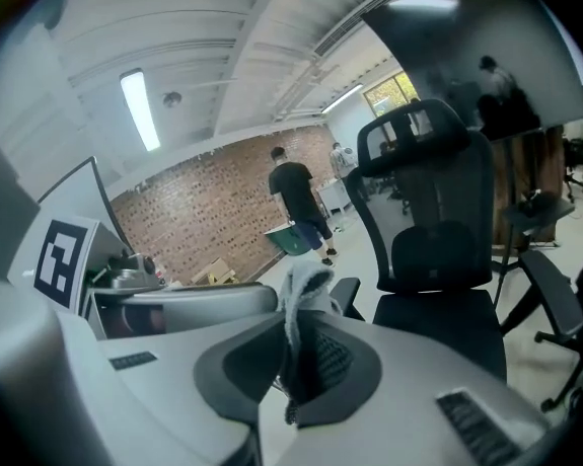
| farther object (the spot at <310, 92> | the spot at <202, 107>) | spot at <310, 92> |
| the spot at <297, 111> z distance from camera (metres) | 2.90 |
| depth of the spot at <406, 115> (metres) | 0.28 |
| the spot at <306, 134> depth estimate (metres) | 3.55 |
